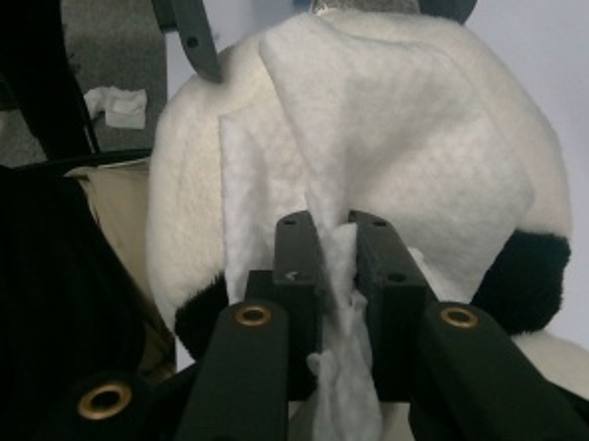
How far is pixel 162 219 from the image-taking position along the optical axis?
0.139 meters

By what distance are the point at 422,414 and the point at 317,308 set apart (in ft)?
0.078

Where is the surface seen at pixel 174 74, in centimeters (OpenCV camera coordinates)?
(-8.3, -10.1, 29.5)

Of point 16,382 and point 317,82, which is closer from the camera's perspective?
point 317,82

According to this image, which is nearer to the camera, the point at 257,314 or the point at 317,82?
the point at 257,314

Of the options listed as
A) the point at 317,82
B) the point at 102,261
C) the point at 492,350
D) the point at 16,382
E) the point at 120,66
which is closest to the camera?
the point at 492,350

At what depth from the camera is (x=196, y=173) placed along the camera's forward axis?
5.16 inches

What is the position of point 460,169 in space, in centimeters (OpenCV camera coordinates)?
(4.0, -1.2, 10.6)

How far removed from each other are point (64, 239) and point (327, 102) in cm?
30.0

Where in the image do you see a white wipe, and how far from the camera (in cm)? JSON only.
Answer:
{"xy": [392, 144], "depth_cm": 10.8}

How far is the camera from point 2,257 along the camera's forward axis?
292 millimetres

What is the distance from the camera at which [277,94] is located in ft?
0.347

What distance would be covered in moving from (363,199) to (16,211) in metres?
0.308

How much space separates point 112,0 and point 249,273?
162.4cm

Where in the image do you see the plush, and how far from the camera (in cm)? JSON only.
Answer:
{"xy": [194, 175], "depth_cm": 13.1}

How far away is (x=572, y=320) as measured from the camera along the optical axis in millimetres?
214

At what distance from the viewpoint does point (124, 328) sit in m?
0.322

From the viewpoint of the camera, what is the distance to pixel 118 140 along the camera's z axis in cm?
114.0

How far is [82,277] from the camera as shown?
0.320 metres
